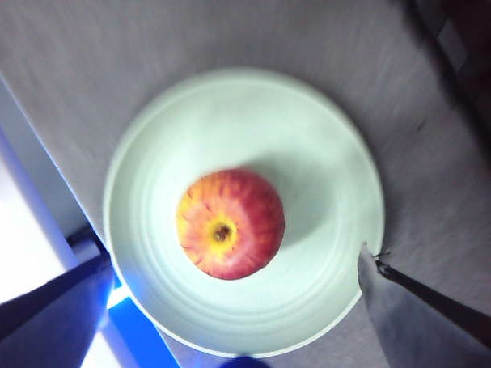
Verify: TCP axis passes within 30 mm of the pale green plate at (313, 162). No.
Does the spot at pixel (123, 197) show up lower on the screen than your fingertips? No.
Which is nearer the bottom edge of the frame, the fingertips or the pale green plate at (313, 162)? The fingertips.
